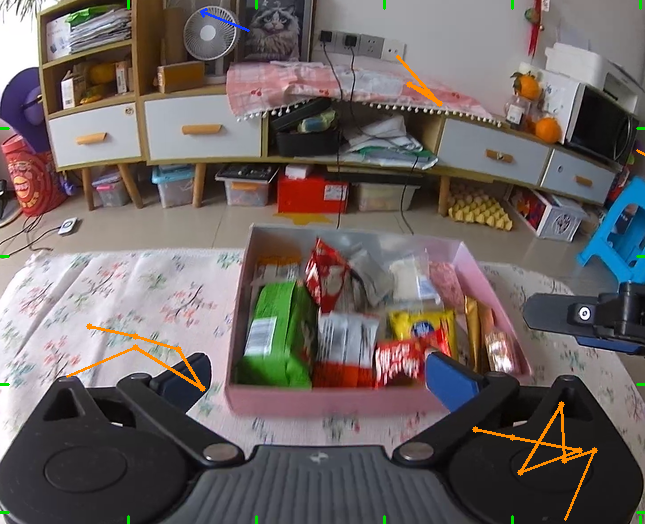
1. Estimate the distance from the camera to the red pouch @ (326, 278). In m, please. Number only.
0.255
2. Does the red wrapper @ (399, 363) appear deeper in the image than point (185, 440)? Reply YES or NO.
YES.
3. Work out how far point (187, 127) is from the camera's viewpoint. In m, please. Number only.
0.865
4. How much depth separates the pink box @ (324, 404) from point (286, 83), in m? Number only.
0.620
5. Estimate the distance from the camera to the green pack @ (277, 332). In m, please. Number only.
0.237
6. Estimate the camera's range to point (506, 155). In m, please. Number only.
0.992
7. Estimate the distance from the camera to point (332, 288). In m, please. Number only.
0.258
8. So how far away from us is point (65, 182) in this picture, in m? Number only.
0.950
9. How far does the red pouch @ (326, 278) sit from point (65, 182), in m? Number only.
1.237
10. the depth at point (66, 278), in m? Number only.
0.311
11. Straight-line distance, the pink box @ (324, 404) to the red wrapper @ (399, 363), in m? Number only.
0.060
